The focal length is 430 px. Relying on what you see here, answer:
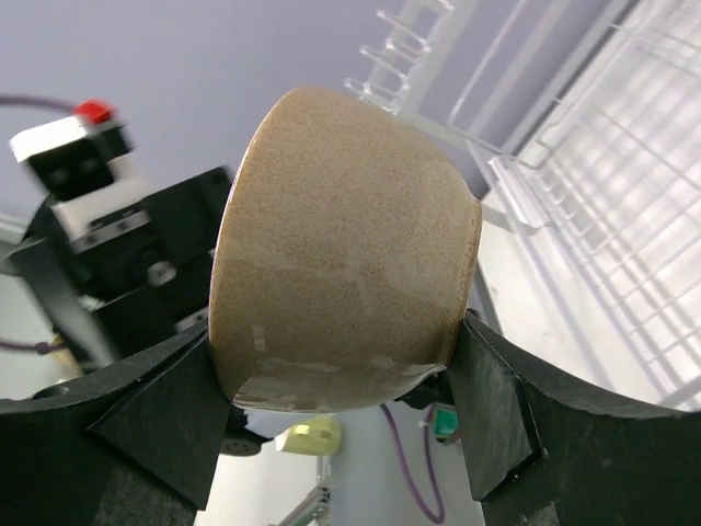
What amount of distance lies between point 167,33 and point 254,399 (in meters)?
0.55

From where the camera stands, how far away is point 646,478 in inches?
1.93

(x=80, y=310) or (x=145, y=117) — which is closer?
(x=80, y=310)

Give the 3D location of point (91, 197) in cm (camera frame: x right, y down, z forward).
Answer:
(-17.5, -4.1, 27.9)

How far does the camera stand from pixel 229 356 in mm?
111

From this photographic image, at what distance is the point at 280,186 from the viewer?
0.11 m

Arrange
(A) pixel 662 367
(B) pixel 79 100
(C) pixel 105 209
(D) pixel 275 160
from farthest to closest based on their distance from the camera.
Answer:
(B) pixel 79 100 > (A) pixel 662 367 > (C) pixel 105 209 > (D) pixel 275 160

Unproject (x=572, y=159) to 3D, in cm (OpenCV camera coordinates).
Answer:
(24.9, -11.8, 49.9)

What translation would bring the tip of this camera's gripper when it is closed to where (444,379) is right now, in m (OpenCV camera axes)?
(0.099, 0.113, 0.326)

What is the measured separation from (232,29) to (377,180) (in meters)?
0.51

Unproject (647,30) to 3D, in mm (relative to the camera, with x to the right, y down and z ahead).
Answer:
(304, -242, 448)

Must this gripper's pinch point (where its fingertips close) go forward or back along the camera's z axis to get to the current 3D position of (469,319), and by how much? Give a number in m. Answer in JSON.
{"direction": "back", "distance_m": 0.024}

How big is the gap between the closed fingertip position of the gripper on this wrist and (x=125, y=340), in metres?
0.19

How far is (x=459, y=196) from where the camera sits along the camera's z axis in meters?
0.13

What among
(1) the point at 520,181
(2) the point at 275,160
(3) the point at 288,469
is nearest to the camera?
(2) the point at 275,160

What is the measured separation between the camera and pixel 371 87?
476 millimetres

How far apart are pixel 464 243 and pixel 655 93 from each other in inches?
16.74

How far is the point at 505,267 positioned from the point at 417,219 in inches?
18.64

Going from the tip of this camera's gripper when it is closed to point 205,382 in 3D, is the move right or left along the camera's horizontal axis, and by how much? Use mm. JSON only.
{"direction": "left", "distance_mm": 35}

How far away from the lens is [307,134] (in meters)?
0.11

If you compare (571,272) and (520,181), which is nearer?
(571,272)

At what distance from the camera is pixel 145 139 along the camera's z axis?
60.8 cm

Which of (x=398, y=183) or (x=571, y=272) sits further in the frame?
(x=571, y=272)

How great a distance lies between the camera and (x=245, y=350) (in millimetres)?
109

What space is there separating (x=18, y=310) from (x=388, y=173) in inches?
116.66

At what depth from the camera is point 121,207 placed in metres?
0.28

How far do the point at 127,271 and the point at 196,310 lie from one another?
5.1 cm
